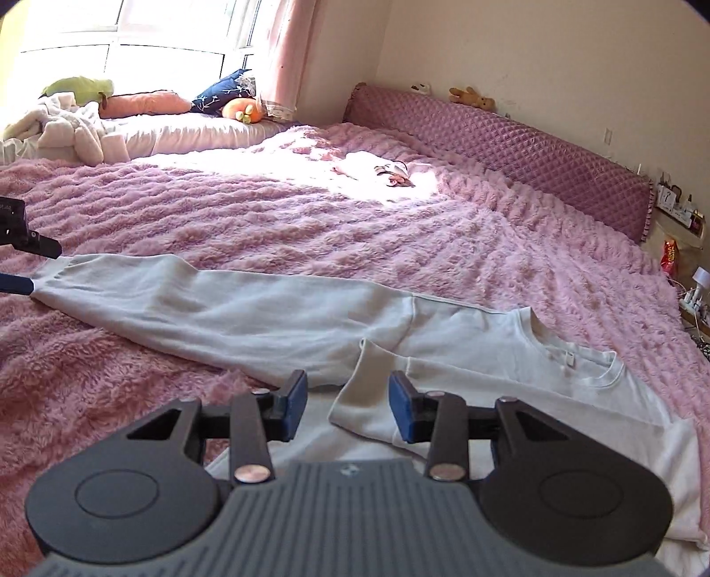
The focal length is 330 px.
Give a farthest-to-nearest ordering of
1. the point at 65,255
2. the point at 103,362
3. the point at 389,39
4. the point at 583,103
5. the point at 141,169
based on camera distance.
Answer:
the point at 389,39 → the point at 583,103 → the point at 141,169 → the point at 65,255 → the point at 103,362

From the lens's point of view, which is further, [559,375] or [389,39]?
[389,39]

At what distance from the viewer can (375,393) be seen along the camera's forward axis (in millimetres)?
271

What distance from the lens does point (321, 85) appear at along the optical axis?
5.362 ft

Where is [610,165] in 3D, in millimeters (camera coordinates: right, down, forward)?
(1468, -752, 1334)

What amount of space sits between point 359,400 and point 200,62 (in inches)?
90.13

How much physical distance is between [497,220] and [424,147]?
32.26 inches

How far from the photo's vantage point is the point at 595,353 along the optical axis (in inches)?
15.55

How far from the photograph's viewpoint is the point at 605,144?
1.437 m

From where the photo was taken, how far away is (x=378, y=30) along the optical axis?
1771 mm

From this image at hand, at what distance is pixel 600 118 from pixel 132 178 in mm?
2368

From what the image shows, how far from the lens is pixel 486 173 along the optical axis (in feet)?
5.171

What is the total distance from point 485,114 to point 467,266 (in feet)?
5.094

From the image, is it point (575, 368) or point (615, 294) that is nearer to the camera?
point (575, 368)

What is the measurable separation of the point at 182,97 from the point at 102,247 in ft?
4.548

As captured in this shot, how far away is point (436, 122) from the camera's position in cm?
174.8

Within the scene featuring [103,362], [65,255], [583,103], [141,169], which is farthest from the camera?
[583,103]

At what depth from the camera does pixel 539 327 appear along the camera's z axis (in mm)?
427

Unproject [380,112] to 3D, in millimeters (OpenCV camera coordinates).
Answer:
(193, -1182, 1879)

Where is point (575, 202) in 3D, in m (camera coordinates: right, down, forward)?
(1.220, -0.524, 1.453)

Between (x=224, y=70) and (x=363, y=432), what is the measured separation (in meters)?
2.387

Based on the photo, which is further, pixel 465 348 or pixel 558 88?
pixel 558 88

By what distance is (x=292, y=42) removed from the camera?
122.9cm
